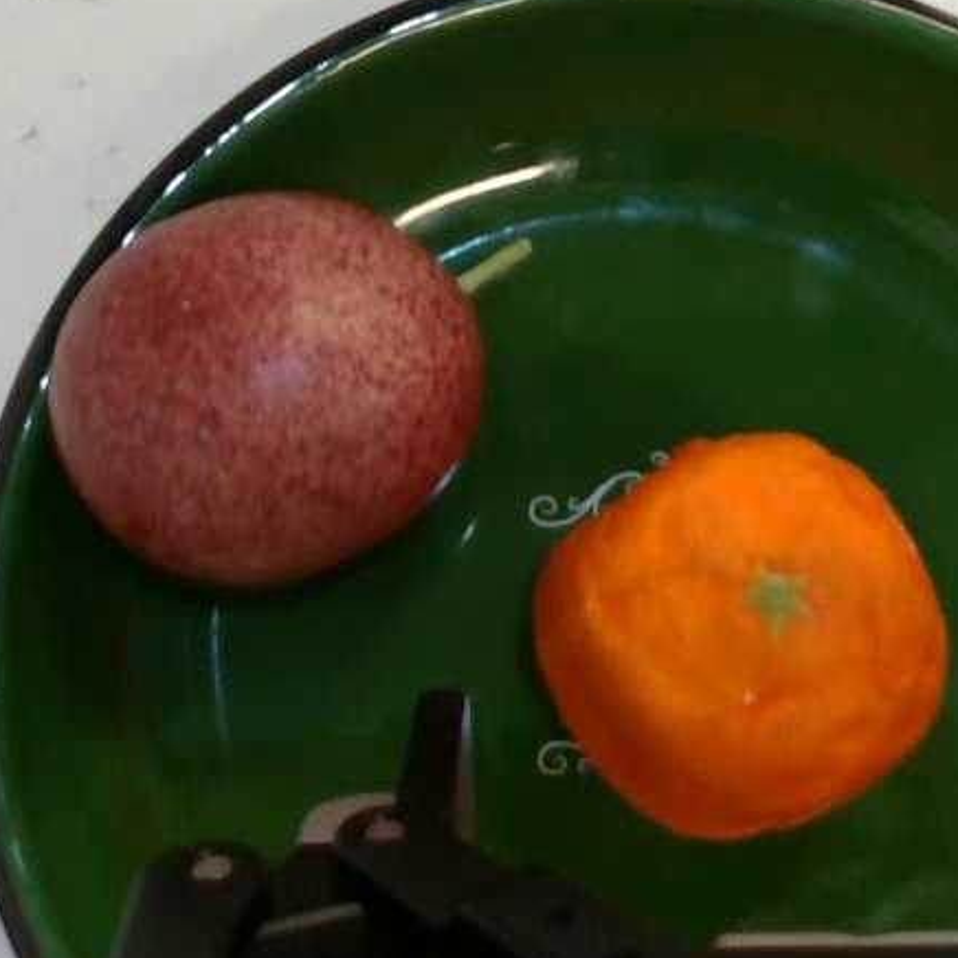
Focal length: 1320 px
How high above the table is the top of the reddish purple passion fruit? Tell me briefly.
Its top is 61 mm up.
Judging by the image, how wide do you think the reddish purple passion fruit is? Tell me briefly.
65 mm wide.
